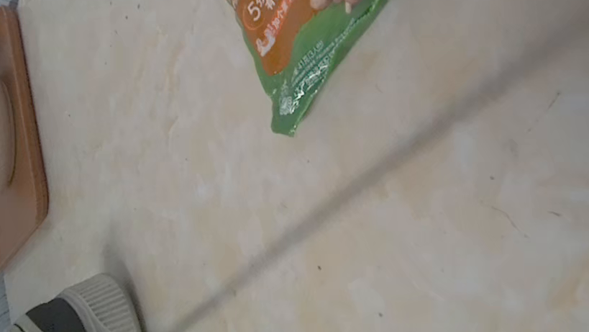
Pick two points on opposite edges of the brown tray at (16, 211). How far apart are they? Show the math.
True size ≈ 29.6 cm
Opposite edges: (11, 258), (18, 24)
Size in pixels = √((18 - 11)² + (258 - 24)²) = 234 px
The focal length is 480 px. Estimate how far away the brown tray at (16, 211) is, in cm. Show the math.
Distance from the camera = focal length × true size / size in pixels = 480 × 29.6 / 234 = 60.7 cm
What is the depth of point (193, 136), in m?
0.311
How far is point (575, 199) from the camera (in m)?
0.149
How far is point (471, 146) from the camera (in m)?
0.172
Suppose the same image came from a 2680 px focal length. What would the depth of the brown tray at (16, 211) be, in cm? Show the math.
Distance from the camera = focal length × true size / size in pixels = 2680 × 29.6 / 234 = 339.0 cm
